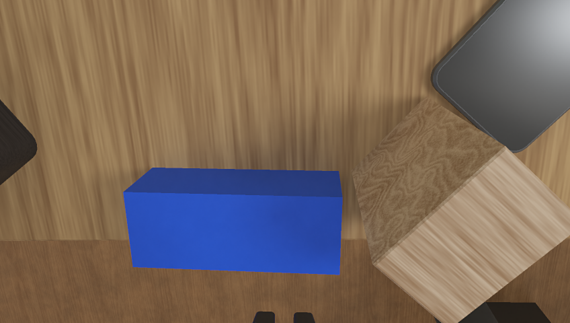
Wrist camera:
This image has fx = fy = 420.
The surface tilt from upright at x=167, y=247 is 90°.
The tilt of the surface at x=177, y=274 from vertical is 90°.
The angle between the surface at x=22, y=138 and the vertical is 0°.
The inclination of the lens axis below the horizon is 72°.
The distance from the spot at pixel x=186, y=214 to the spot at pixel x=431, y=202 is 13cm.
